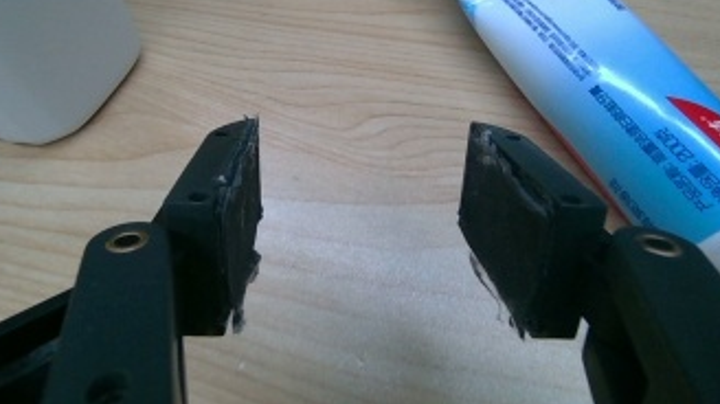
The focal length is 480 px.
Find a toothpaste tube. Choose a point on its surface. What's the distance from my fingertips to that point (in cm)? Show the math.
Where the fingertips would meet: at (361, 170), depth: about 11.2 cm
Toothpaste tube: at (694, 178), depth: about 12.3 cm
Forward = object depth - fingertip depth = 12.3 - 11.2 = 1.1 cm
Right of the fingertips: about 8.8 cm
Down from the fingertips: about 0.3 cm
Straight-line distance = sqrt(forward^2 + right^2 + down^2) = sqrt(1.1^2 + 8.8^2 + 0.3^2) = 8.9 cm
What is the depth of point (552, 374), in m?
0.128
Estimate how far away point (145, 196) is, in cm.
16.8
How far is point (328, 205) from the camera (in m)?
0.162
